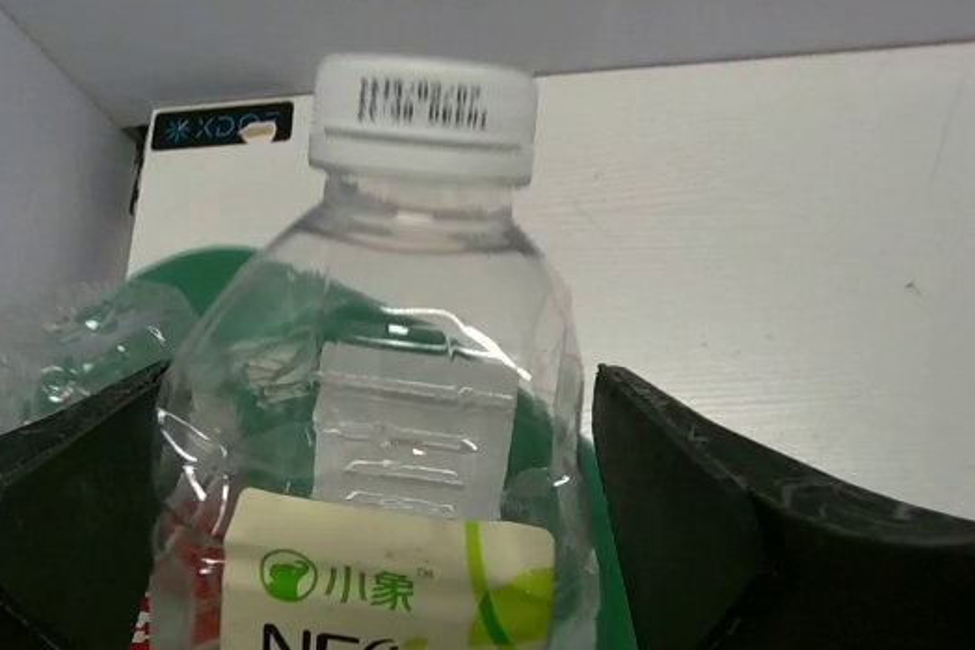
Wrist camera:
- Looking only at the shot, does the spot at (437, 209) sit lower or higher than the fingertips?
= higher
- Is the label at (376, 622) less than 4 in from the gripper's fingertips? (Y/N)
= Y
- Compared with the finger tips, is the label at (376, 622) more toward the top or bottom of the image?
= bottom
